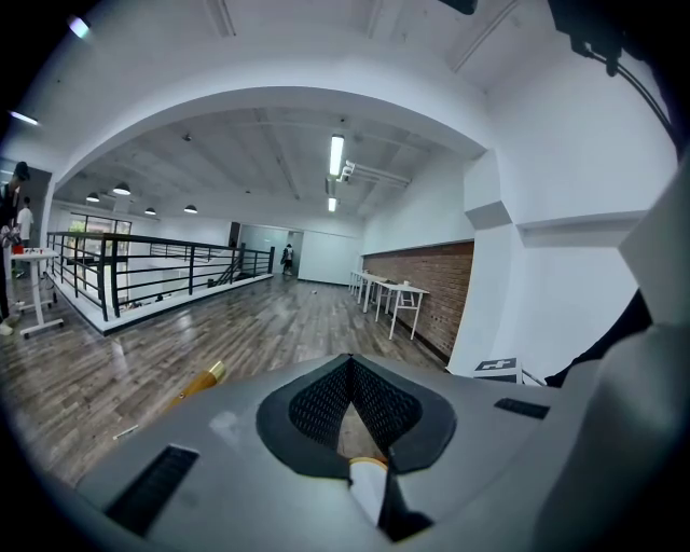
What's the distance to the spot at pixel 395,278 from the camera position?
[A] 347 cm
[B] 532 cm
=> [A]
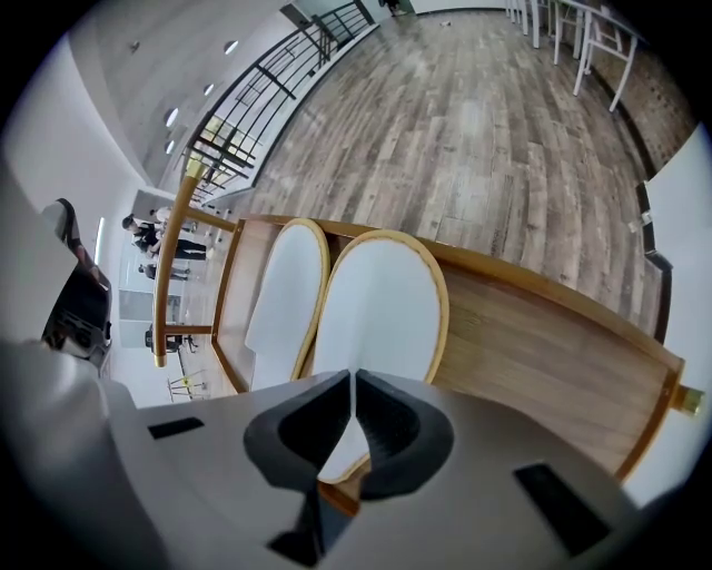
What's the distance to the spot at pixel 365,298 from the camera position?
[A] 24 cm
[B] 12 cm
=> [B]
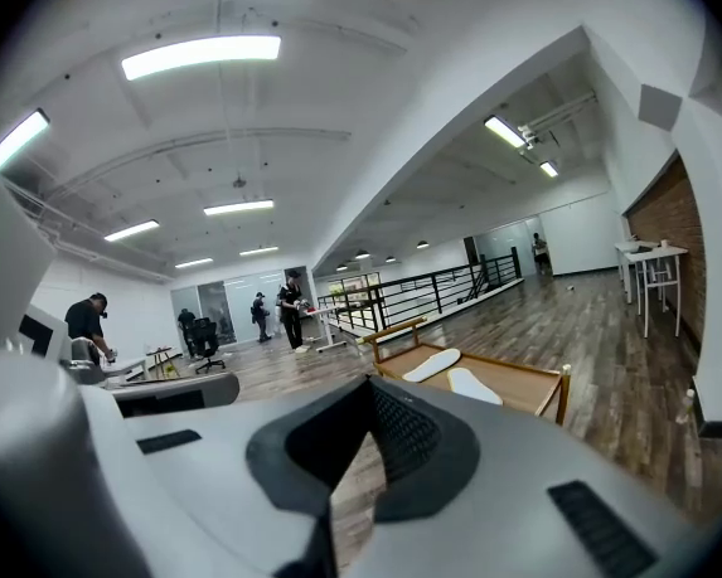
What's the distance to the spot at pixel 509,338 from the camera position?
[A] 199 cm
[B] 414 cm
=> [A]
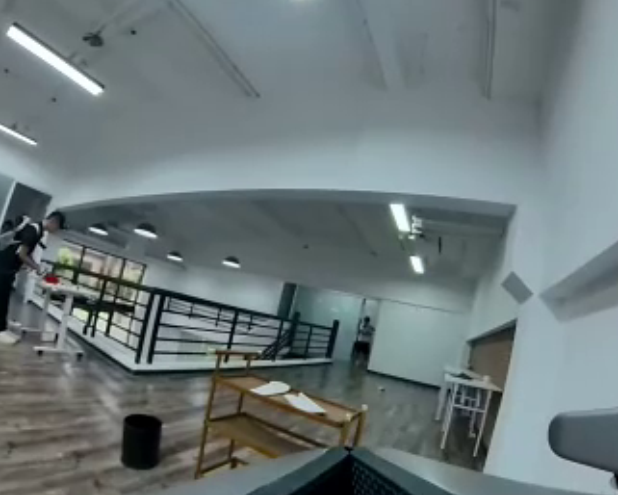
What's the distance to the spot at pixel 439,428 from the camera position?
[A] 35 cm
[B] 148 cm
[C] 303 cm
[D] 72 cm
=> [C]
